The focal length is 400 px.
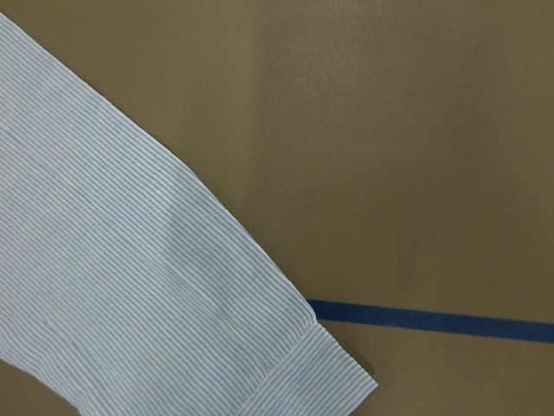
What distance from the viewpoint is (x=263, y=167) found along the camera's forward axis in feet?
0.709

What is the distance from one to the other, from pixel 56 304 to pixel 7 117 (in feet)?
0.367

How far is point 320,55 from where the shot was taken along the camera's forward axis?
216 millimetres

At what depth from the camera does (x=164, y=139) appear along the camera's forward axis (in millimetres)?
222

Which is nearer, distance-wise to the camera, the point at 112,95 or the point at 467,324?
the point at 467,324

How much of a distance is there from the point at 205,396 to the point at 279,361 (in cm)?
4.4

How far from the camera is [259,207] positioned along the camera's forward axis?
21.6cm

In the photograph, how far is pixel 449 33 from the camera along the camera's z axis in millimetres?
210

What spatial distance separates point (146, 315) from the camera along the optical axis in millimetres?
219

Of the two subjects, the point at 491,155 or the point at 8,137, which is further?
the point at 8,137

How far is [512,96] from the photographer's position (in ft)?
0.674

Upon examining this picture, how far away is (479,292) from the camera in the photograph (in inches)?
7.99

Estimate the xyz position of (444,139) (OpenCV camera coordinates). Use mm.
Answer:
(86, -35, 208)

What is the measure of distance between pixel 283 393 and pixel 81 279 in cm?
12.7

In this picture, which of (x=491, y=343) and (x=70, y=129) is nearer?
(x=491, y=343)

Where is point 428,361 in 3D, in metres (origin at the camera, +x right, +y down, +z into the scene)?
(0.077, 0.079, 0.204)

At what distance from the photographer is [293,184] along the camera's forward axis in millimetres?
214

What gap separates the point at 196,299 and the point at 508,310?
0.529ft

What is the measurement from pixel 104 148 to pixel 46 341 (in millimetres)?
112

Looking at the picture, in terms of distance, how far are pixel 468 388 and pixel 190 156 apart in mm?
189

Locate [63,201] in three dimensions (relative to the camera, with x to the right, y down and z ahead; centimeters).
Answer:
(-12.1, -0.3, 22.6)
